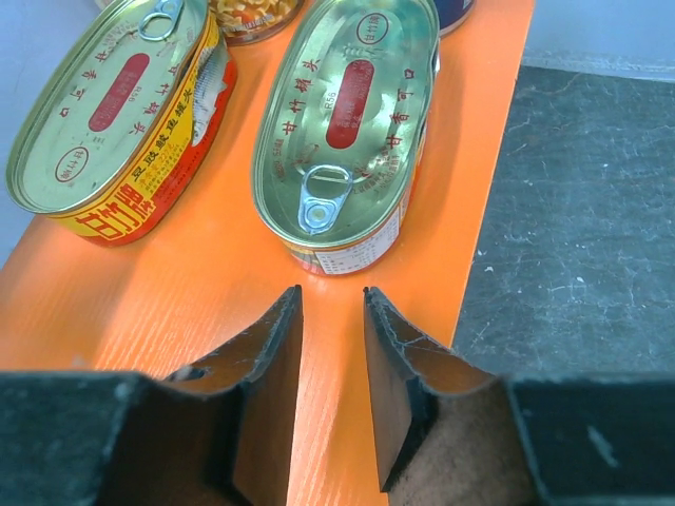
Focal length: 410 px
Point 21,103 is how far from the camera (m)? 0.581
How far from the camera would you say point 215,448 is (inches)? 2.0
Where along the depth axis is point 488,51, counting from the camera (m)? 0.230
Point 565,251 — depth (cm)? 53.1
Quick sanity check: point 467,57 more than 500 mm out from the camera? no
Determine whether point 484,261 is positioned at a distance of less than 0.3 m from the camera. no
